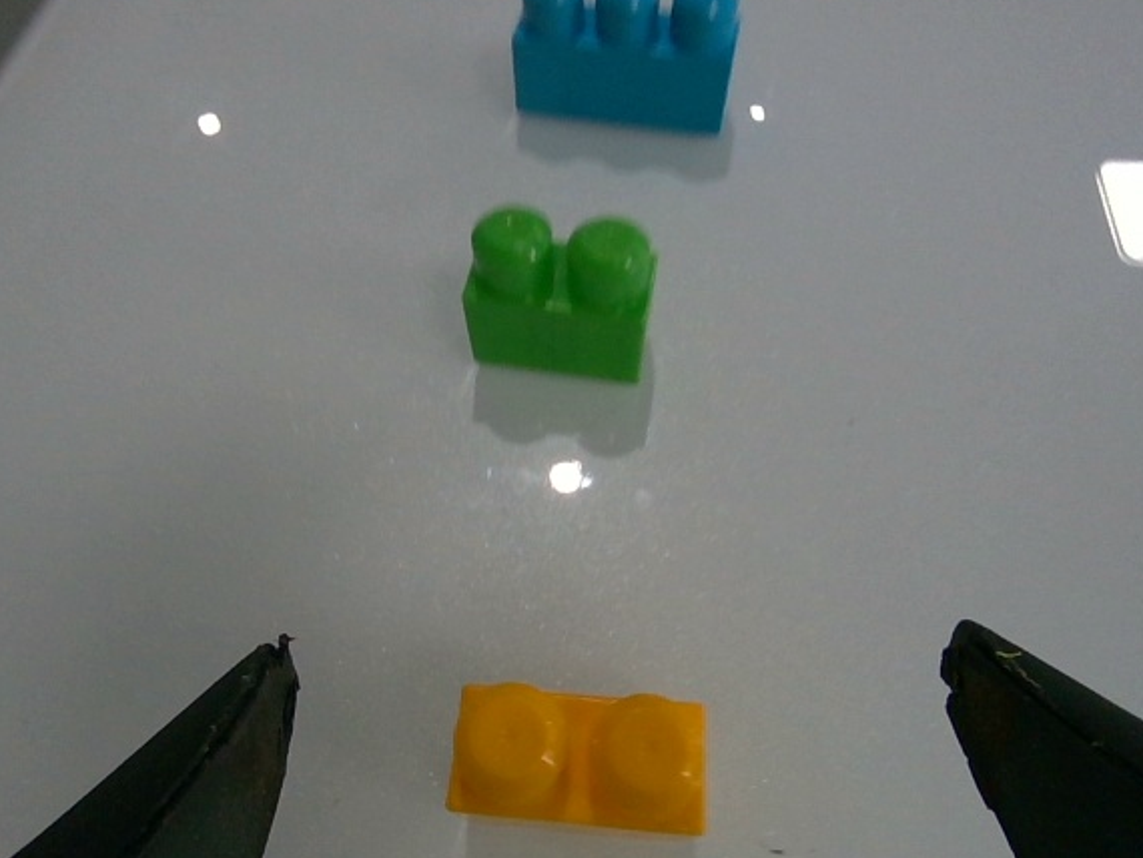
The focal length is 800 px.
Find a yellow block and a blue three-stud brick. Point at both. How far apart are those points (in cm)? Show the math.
Yellow block: at (580, 762), depth ≈ 19.0 cm
Blue three-stud brick: at (626, 53), depth ≈ 33.8 cm
Difference across the image ≈ 24.7 cm
Depth difference = 33.8 - 19.0 = 14.8 cm
Distance = √(difference across the image² + depth difference²) = √(24.7² + 14.8²) = 28.8 cm
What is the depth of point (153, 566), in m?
0.28
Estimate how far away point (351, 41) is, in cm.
41.4
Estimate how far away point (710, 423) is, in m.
0.29
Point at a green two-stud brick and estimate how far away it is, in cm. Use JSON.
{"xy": [560, 297], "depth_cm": 27.1}
